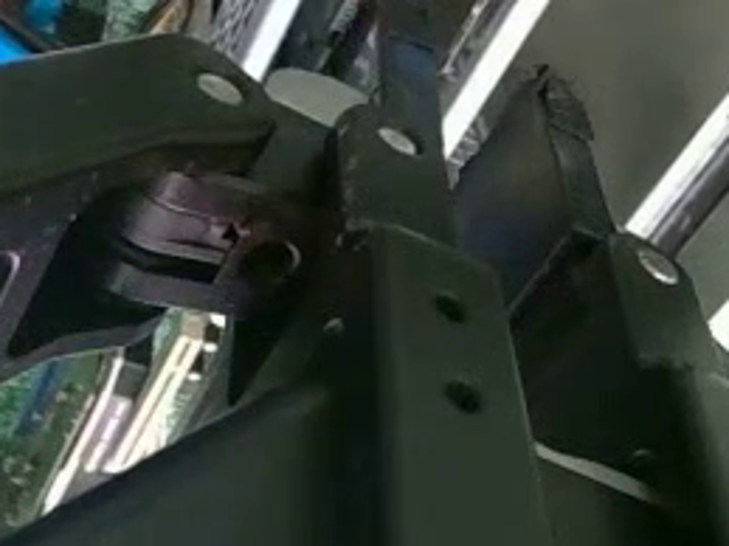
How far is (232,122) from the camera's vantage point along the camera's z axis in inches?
4.33

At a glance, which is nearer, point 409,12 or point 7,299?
point 7,299

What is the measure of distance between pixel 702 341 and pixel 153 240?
0.057m

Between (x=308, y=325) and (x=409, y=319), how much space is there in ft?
0.059

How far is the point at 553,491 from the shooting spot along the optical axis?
88 mm

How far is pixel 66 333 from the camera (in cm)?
10.1

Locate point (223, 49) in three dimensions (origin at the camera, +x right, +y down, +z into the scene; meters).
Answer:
(-0.031, -0.049, 0.241)

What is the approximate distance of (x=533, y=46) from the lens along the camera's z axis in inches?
12.69

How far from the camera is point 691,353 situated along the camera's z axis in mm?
114

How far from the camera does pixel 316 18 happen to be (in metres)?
0.202

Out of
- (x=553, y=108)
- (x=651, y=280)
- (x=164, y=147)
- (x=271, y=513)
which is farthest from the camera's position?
(x=553, y=108)

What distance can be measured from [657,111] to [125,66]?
0.524ft

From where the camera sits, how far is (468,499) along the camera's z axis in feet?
0.239

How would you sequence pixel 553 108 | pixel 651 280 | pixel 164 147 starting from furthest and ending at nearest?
pixel 553 108, pixel 651 280, pixel 164 147

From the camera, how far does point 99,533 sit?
6.9 cm

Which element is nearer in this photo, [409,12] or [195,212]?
[195,212]

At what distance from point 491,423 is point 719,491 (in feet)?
0.064

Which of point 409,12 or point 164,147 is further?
point 409,12

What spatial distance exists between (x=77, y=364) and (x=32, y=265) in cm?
30.9

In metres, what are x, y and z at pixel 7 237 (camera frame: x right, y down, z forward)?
(-0.027, -0.003, 0.086)

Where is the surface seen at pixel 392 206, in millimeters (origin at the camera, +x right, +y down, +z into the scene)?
(3, -7, 108)

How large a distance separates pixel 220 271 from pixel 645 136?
14.7 cm

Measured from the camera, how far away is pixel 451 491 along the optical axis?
0.073 m
